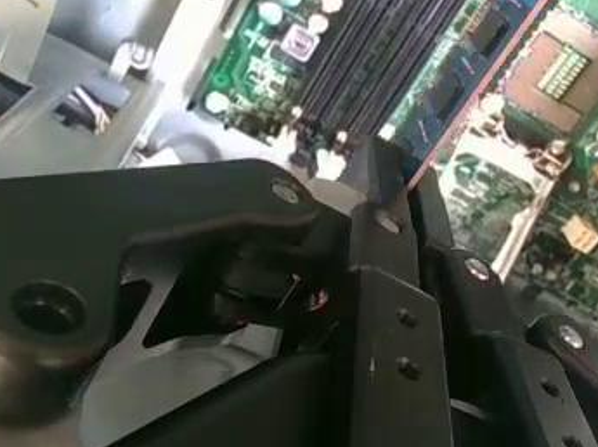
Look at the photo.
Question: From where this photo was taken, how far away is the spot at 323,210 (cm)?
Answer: ~11.9 centimeters

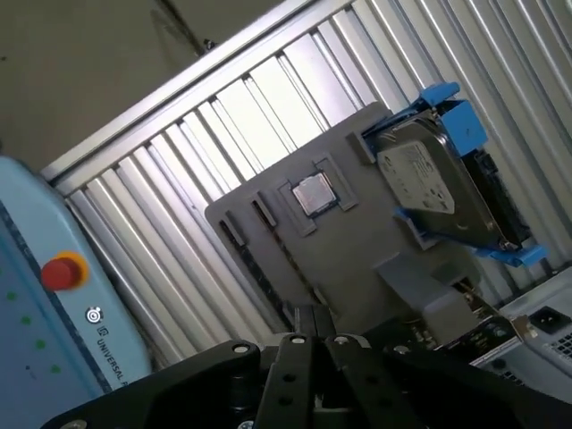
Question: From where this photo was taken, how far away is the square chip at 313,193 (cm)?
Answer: ~33.9 centimeters

